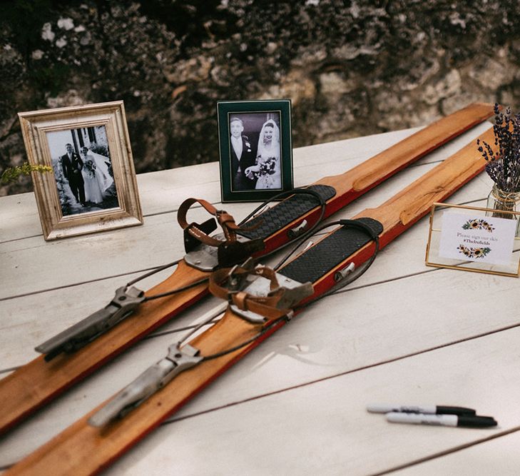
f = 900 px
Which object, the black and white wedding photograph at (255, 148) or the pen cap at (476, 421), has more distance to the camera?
The black and white wedding photograph

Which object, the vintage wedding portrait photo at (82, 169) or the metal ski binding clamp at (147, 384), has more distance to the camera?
The vintage wedding portrait photo

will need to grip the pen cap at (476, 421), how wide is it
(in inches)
0.6 inches

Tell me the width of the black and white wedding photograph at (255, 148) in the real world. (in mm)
125 millimetres

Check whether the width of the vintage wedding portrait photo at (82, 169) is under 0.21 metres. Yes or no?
Yes

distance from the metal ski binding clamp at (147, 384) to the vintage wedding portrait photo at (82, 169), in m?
0.478 metres

